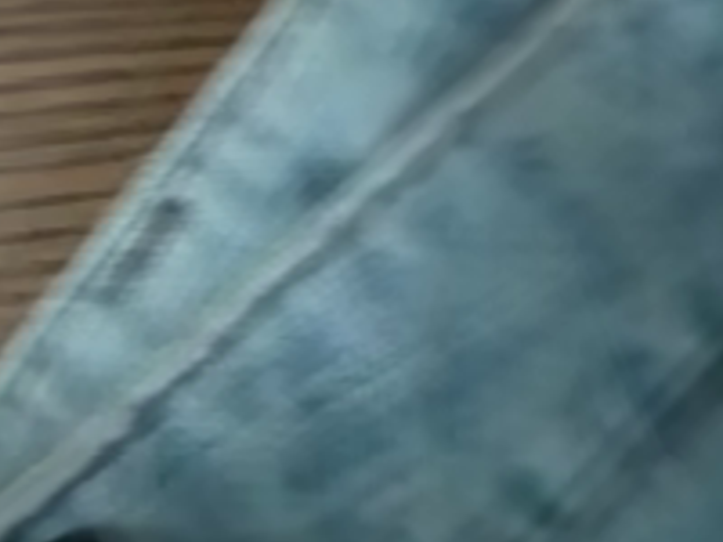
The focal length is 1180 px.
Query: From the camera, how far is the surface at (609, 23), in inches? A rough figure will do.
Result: 5 inches or so.
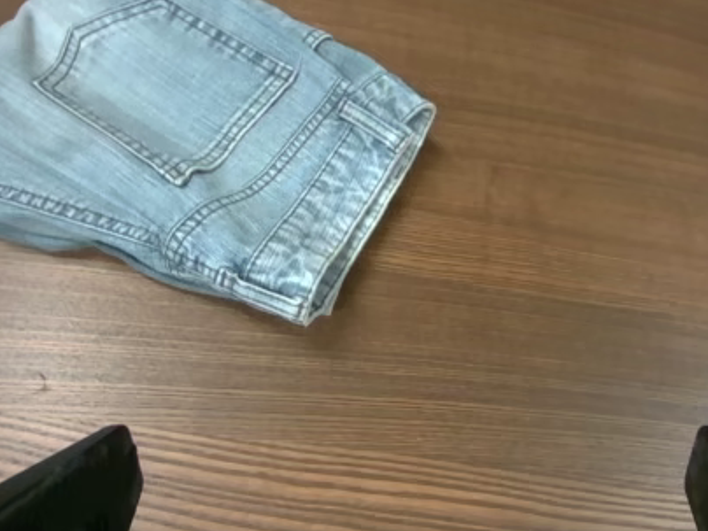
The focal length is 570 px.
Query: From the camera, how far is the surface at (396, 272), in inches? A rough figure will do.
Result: 15 inches or so.
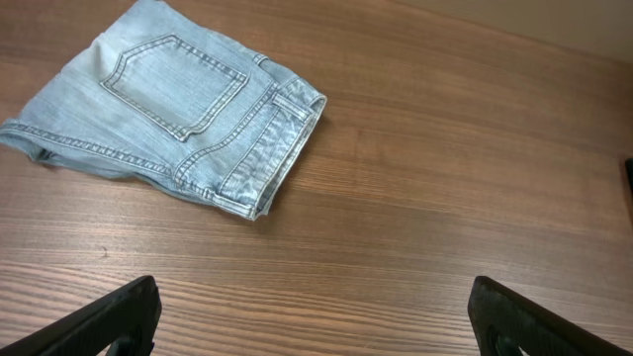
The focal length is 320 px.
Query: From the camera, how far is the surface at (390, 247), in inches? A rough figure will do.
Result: 15 inches or so.
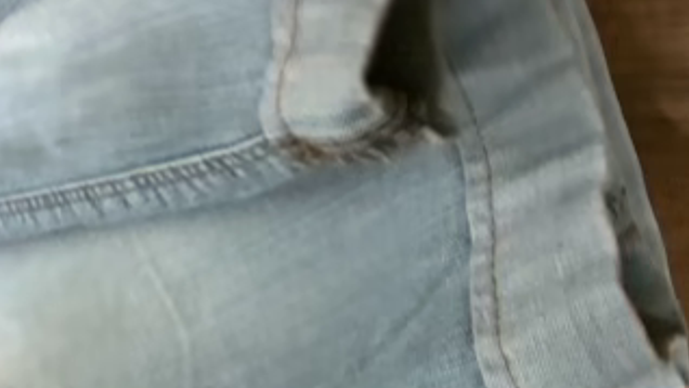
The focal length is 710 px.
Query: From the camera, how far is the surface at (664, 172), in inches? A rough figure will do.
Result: 6 inches or so.
